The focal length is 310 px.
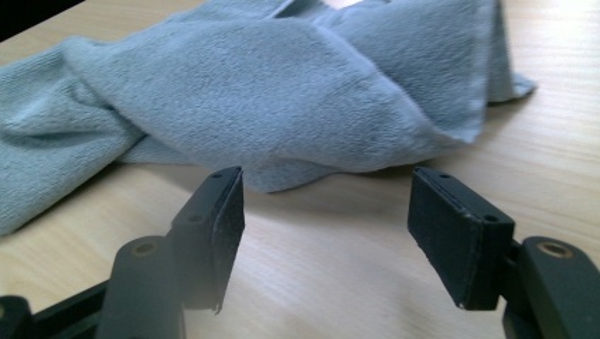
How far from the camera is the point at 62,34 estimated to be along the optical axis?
0.440 metres

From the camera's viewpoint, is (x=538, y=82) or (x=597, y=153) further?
(x=538, y=82)

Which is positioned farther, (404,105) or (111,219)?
(111,219)

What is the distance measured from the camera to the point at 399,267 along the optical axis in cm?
13.7

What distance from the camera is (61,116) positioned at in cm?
21.0

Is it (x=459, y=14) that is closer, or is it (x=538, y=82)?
(x=459, y=14)

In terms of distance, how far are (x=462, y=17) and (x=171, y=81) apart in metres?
0.161

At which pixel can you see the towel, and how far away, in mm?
(283, 91), 160 mm

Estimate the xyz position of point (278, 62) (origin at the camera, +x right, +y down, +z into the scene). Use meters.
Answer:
(-0.011, -0.057, 0.164)

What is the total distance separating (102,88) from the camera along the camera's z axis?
0.669 feet

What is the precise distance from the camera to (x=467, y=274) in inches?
2.79

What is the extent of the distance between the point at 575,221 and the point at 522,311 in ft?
0.326

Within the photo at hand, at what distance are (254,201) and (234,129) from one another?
0.043m

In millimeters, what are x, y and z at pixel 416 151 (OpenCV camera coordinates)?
(55, -8, 144)

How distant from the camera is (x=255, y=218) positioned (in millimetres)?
172

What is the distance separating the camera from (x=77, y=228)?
0.195 m

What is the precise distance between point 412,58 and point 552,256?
0.393 feet

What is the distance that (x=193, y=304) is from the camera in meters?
0.076
